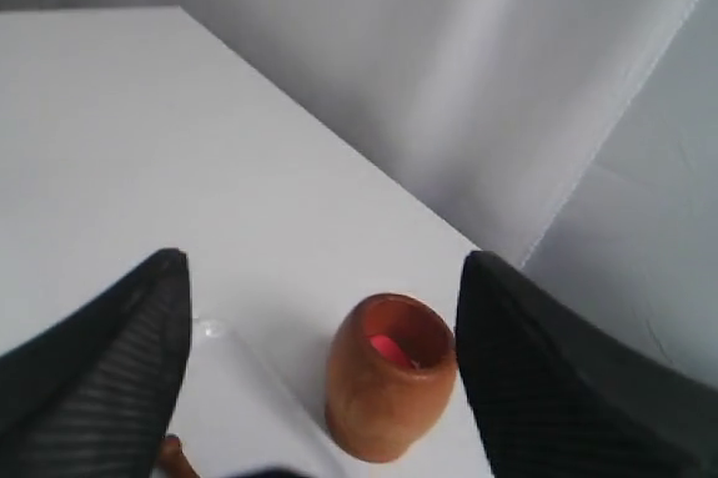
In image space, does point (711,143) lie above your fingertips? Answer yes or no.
yes
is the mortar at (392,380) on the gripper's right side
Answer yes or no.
yes
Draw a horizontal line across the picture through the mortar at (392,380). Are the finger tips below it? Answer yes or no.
no
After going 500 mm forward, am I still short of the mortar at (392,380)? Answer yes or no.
no
